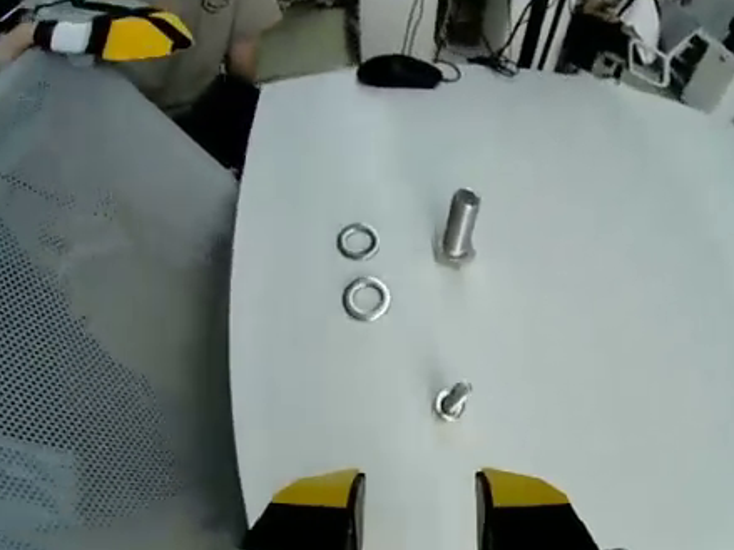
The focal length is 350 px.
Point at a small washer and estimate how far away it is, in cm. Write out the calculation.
Location: (355, 311)
Edge pixels: (343, 298), (390, 298)
Size in the image = 390 - 343 = 47 px
Actual size ≈ 3.5 cm
Distance = focal length × actual size / size in the image = 350 × 3.5 / 47 = 26.1 cm
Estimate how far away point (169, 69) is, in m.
0.473
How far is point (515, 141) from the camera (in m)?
0.357
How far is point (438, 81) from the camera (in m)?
0.390
